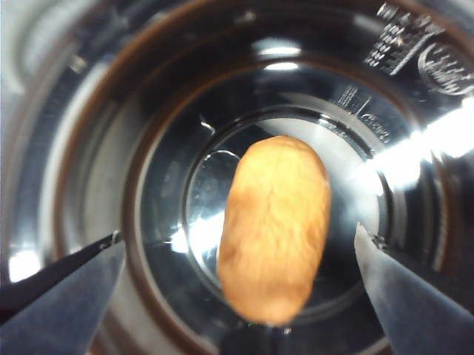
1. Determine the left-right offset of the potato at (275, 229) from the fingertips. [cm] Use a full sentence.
Lining my fingers up with the potato at (275, 229) takes a sideways move of 1.5 centimetres to the right.
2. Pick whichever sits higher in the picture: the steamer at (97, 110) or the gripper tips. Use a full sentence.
The steamer at (97, 110) is higher in the picture.
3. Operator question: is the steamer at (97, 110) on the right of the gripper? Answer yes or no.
no
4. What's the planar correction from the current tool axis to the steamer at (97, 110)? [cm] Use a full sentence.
Move the gripper 6.2 centimetres to the left and 4.7 centimetres up.
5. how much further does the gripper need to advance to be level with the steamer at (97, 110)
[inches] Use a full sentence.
The steamer at (97, 110) lies ahead of the gripper tips, along the gripper axis, by 1.1 inches.
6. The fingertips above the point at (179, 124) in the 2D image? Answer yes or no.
No.
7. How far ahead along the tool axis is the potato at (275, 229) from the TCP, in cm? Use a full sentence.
Along the tool axis, the potato at (275, 229) sits beyond the tool tip by 1.6 centimetres.
